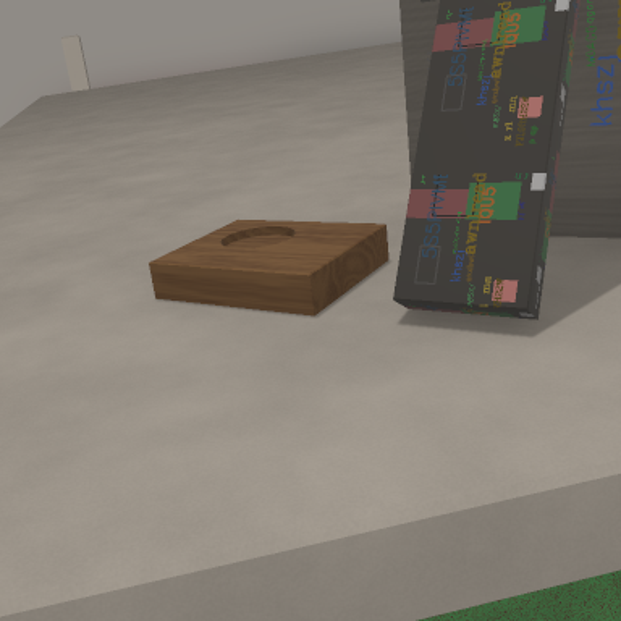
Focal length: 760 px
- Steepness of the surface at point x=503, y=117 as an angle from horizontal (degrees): 57
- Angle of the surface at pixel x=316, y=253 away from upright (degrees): 90
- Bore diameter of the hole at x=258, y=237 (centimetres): 3.2
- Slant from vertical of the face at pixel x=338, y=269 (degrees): 0
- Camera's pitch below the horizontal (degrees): 21
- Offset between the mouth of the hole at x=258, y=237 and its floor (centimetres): 0.4
